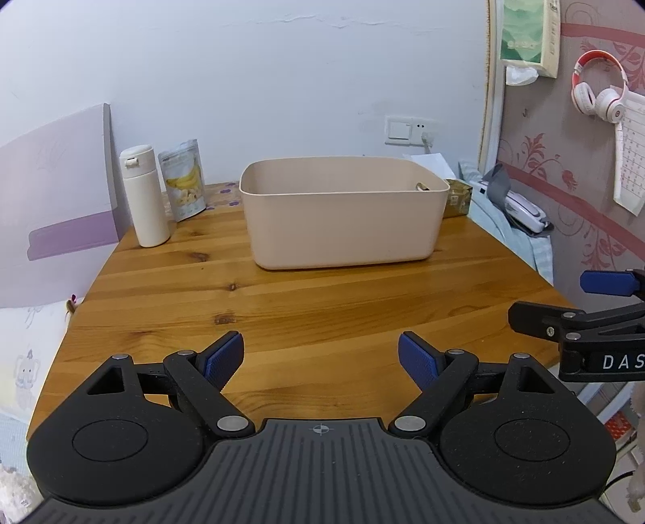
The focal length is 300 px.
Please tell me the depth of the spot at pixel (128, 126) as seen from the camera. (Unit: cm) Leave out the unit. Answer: 62.5
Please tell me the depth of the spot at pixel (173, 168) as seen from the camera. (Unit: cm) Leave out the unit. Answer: 52.7
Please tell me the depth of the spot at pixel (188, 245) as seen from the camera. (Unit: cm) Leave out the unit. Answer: 48.5
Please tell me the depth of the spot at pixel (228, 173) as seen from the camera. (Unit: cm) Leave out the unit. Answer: 77.8
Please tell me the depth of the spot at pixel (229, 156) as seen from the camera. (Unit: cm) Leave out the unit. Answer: 75.4
